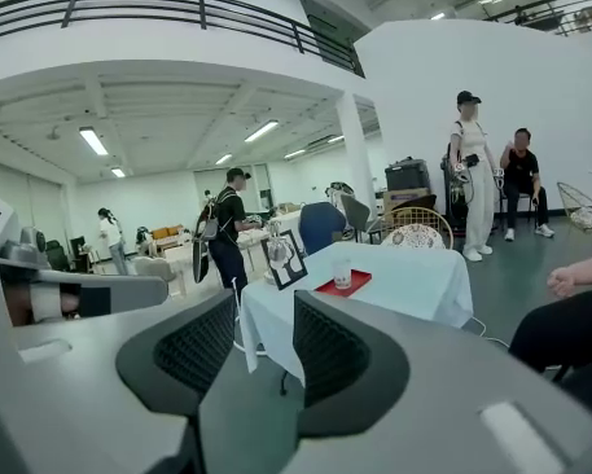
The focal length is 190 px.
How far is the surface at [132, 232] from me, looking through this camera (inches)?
177.9
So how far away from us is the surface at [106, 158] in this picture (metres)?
3.021
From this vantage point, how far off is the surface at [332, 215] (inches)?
67.6
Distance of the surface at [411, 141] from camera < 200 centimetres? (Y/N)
N.
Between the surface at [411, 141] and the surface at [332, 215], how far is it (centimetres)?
231.3
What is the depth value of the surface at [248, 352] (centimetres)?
78.7
